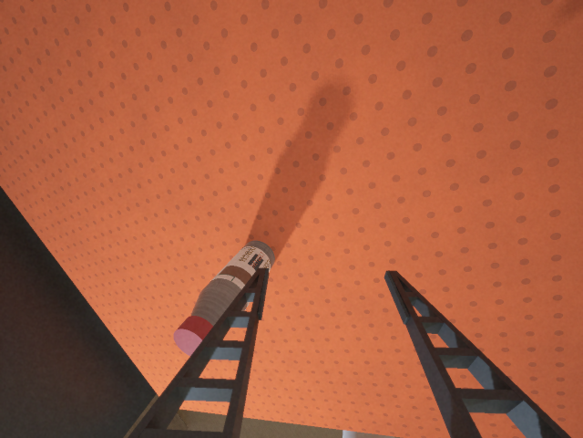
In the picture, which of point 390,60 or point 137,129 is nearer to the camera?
point 390,60

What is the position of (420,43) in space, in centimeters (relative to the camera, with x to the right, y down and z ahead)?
(9.5, -12.9, 16.4)

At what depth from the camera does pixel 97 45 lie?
23.5cm

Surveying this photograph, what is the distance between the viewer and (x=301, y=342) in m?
0.320

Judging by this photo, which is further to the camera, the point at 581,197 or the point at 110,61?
the point at 110,61

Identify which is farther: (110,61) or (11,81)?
(11,81)

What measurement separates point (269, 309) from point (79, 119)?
345 mm

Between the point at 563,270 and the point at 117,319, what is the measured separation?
0.650 meters

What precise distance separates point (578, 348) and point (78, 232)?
0.655 m

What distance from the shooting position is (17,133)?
0.320m

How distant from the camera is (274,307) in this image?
30.9 cm

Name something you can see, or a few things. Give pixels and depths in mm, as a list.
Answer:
- bottle (222, 294): 191 mm

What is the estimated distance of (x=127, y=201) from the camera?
31.0 centimetres

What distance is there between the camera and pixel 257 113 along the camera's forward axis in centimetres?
21.6

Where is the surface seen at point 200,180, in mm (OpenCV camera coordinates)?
(-107, -46, 263)

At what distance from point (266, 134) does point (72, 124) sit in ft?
0.873

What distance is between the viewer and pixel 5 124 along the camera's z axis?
321 millimetres

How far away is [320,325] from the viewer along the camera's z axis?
297mm
